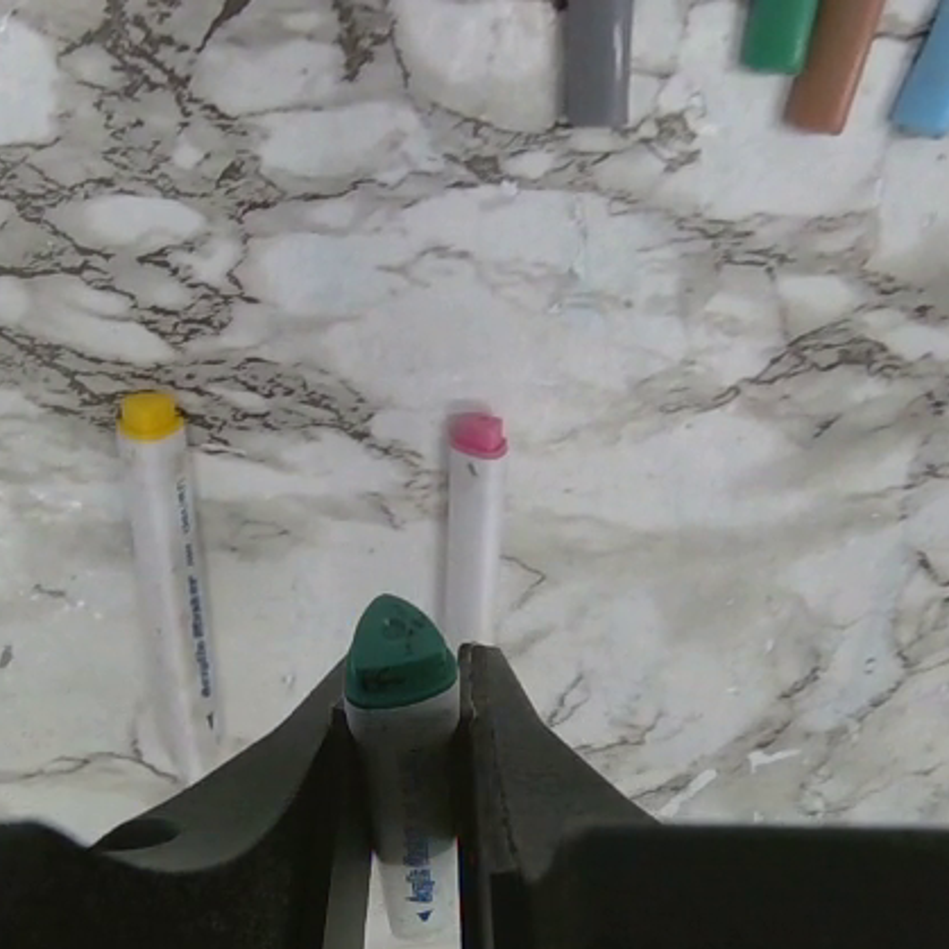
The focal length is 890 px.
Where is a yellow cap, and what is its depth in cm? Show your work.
Pixel: (150, 413)
Edge pixels: (121, 416), (180, 416)
Size in pixels = 180 - 121 = 59 px
True size ≈ 1.1 cm
Depth = focal length * true size / size in pixels = 890 * 1.1 / 59 = 16.6 cm
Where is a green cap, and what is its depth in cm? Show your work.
Pixel: (402, 662)
Edge pixels: (400, 601), (400, 705)
Size in pixels = 705 - 601 = 104 px
True size ≈ 1.2 cm
Depth = focal length * true size / size in pixels = 890 * 1.2 / 104 = 10.3 cm
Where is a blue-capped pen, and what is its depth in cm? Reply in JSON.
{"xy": [932, 89], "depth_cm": 18.8}
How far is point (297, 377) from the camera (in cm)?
18.8
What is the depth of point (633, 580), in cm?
23.6
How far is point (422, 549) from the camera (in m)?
0.21
